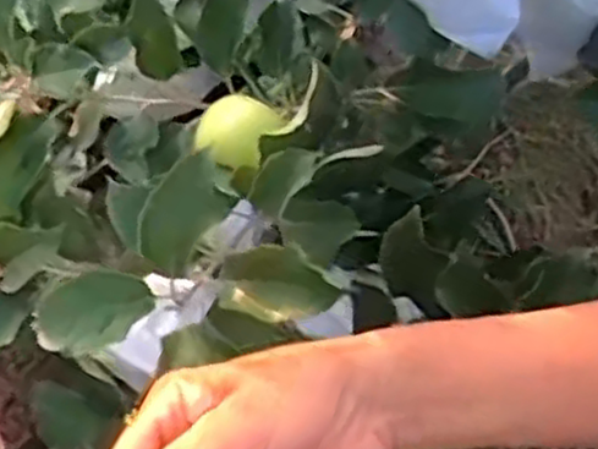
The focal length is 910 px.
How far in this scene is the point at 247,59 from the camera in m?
0.576

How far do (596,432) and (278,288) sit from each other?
16.8 centimetres

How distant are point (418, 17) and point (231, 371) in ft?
0.867

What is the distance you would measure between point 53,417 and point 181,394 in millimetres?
311

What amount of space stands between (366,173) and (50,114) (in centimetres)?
20.9

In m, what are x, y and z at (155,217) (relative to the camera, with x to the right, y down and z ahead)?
(-0.071, -0.005, 0.467)

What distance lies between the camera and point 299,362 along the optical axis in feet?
1.220

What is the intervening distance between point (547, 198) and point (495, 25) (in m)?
0.697

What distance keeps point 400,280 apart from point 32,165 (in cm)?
24.6

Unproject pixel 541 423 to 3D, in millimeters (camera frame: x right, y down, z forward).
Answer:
(102, 82, 387)

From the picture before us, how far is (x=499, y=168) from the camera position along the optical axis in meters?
1.194

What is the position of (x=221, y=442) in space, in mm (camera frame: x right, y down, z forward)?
(-28, 81, 355)

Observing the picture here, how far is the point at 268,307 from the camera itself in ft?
1.542

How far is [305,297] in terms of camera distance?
46.5 cm

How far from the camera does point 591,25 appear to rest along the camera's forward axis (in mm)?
588

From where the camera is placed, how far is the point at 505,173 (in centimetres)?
119.8

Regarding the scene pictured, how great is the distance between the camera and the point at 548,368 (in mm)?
381

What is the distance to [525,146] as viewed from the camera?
1.200 m
